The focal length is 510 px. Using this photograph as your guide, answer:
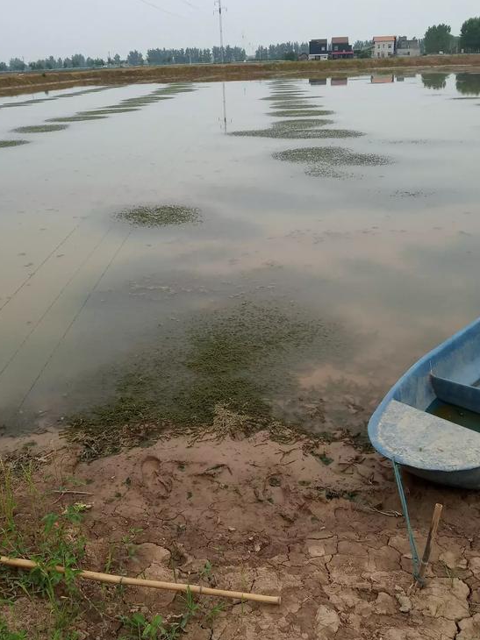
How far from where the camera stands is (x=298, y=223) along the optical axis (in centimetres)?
1144

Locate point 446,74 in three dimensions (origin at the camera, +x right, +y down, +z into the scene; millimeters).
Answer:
(25537, -30473, 62611)

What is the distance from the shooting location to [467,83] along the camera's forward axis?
45678 mm

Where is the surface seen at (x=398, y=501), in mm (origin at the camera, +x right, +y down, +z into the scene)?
(1368, 1559, 4482)

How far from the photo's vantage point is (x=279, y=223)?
37.8ft

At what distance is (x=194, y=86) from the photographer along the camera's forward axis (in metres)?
59.1

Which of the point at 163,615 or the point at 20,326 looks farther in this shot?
the point at 20,326

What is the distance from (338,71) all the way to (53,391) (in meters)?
79.9

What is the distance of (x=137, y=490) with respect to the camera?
4.73 meters

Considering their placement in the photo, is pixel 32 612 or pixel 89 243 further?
pixel 89 243

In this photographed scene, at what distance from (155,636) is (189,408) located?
8.92 ft

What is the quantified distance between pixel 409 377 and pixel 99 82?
78.0 meters

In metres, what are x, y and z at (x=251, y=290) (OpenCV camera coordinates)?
(0.19, -0.49, 8.55)

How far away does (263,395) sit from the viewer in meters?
5.97

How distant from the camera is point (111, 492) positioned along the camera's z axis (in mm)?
4712

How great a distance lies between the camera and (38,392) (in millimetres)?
6310

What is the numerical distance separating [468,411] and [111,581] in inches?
145

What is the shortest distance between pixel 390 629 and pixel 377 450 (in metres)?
1.28

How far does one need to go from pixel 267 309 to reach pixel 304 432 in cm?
291

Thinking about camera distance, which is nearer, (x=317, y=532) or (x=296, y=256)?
(x=317, y=532)

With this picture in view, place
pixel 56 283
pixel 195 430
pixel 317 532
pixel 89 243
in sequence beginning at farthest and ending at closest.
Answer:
pixel 89 243
pixel 56 283
pixel 195 430
pixel 317 532

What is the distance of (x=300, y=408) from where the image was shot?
5.75 m

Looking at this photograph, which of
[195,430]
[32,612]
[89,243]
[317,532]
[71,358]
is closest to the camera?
[32,612]
